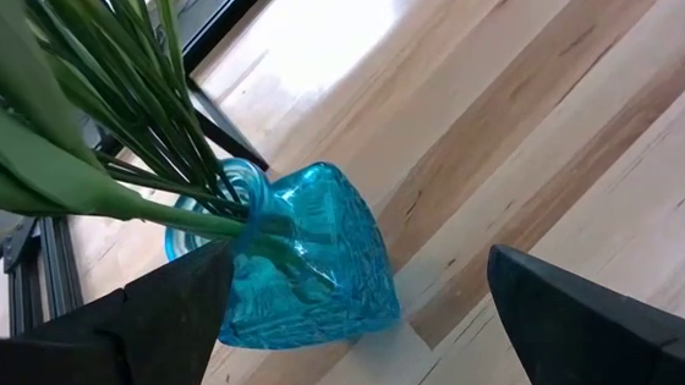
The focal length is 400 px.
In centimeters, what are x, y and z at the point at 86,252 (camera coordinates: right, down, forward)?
(-26.6, 6.2, 40.0)

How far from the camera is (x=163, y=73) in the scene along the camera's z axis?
11.8 cm

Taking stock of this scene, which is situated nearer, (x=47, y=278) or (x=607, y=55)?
(x=607, y=55)

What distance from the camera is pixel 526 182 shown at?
8.53 inches

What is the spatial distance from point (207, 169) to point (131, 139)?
0.99 inches

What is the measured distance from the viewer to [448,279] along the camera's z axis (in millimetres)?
214

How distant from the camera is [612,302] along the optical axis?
0.073 m

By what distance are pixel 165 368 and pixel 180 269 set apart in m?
0.020

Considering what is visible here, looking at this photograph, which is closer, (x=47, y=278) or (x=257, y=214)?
(x=257, y=214)

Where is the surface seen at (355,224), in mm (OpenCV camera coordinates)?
(5, 14, 171)

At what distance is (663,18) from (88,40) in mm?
275

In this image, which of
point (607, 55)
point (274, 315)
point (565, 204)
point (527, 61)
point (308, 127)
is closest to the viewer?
point (274, 315)

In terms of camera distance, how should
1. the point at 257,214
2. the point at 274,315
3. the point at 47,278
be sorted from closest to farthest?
the point at 257,214, the point at 274,315, the point at 47,278

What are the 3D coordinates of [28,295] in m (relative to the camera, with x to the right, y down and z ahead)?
(-0.319, 0.104, 0.388)

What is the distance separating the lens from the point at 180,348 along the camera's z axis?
7.6cm

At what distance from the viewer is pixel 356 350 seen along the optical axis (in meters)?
0.220

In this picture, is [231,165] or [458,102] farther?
[458,102]

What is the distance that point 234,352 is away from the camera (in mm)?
259

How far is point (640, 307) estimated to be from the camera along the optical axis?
7.2cm

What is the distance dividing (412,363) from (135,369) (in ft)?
0.554

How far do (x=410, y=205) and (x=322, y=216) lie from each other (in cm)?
9.7

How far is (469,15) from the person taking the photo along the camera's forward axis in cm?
28.9

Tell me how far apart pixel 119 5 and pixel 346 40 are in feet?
0.851
